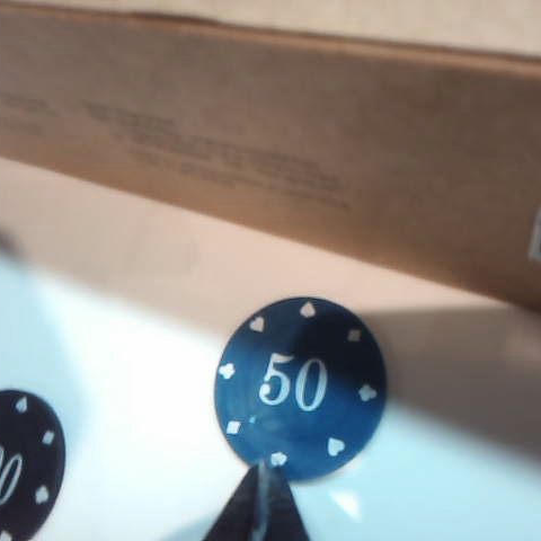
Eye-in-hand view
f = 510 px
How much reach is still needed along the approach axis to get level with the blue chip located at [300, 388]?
I'd say 0.8 inches.
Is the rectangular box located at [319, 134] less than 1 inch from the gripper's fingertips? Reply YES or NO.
NO
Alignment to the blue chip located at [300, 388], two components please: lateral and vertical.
Just 0.2 inches right and 0.0 inches up.
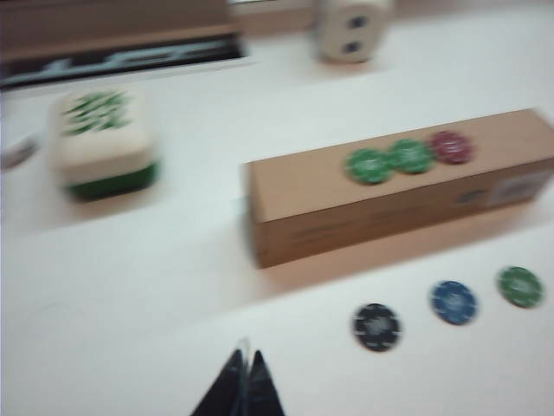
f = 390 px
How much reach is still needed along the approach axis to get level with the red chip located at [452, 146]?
I'd say 10.4 inches.
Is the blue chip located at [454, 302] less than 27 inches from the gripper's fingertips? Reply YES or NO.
YES
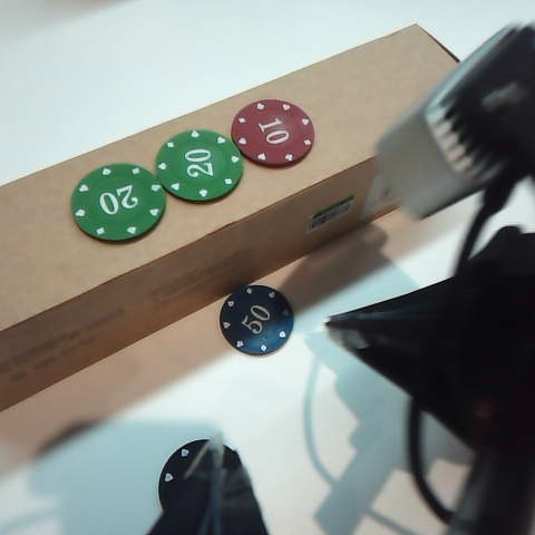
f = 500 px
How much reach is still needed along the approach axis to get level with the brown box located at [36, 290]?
I'd say 4.0 inches.
